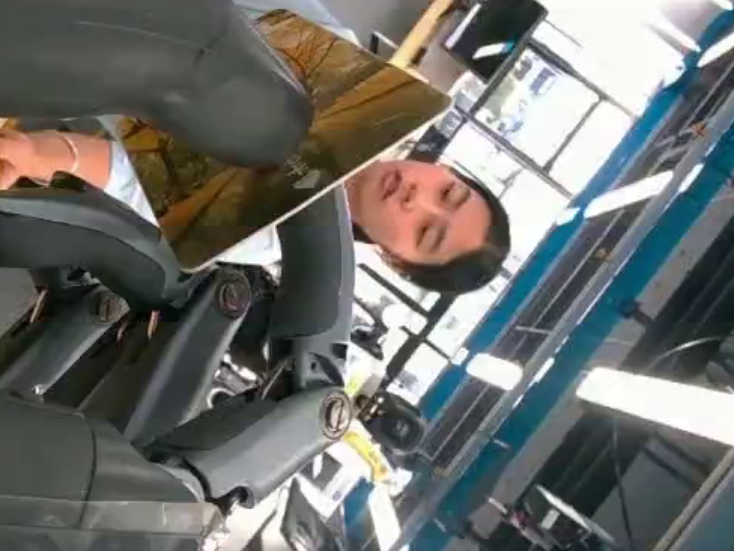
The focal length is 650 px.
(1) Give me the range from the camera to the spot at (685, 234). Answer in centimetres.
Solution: 441.7
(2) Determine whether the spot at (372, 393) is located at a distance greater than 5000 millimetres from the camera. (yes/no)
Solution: no
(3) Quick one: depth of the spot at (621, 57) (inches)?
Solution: 196.6
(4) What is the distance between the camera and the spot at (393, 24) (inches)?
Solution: 121.9
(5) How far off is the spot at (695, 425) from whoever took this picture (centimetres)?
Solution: 272.8
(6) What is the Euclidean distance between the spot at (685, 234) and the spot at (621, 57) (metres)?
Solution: 1.464
